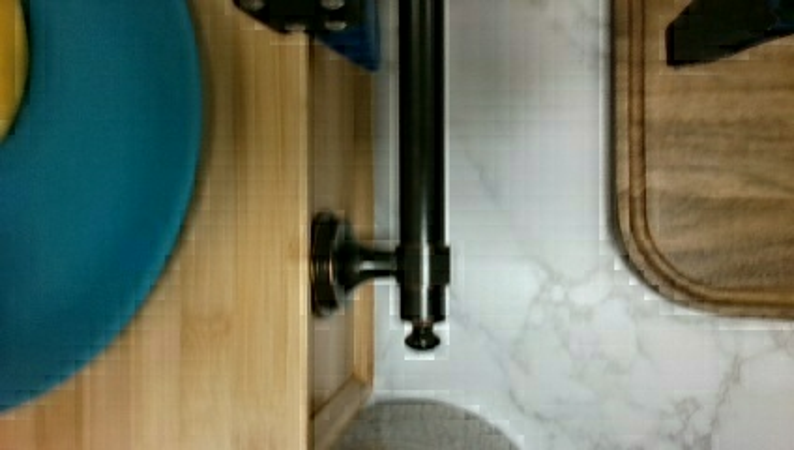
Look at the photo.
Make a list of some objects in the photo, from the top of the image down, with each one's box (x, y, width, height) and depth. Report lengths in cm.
- blue plate: [0, 0, 202, 411]; 23.1 cm
- yellow object: [0, 0, 28, 142]; 22.1 cm
- brown wooden cutting board: [612, 0, 182, 315]; 31.0 cm

